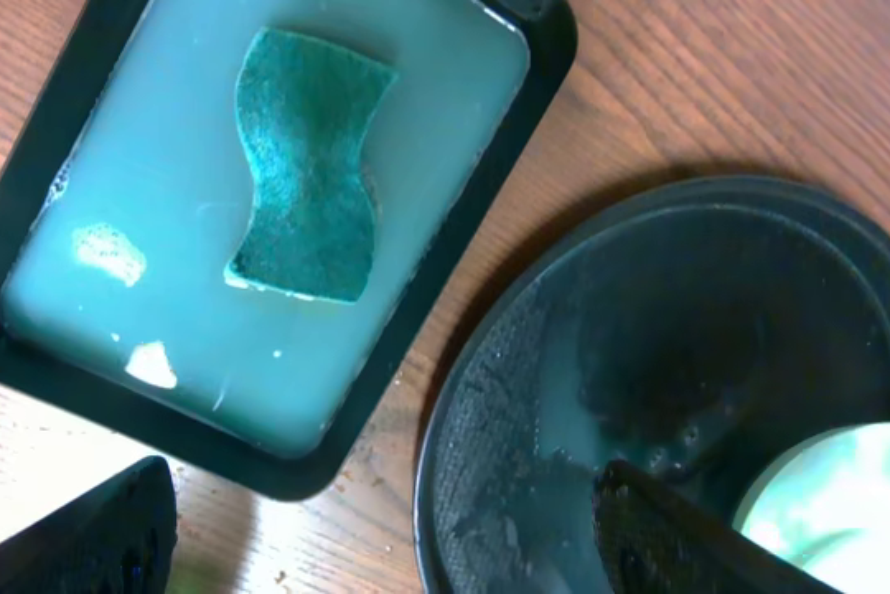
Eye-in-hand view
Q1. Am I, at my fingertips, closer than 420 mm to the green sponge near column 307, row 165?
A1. Yes.

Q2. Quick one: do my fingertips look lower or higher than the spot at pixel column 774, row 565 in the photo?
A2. Higher.

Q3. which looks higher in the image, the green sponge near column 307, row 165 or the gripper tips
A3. The green sponge near column 307, row 165.

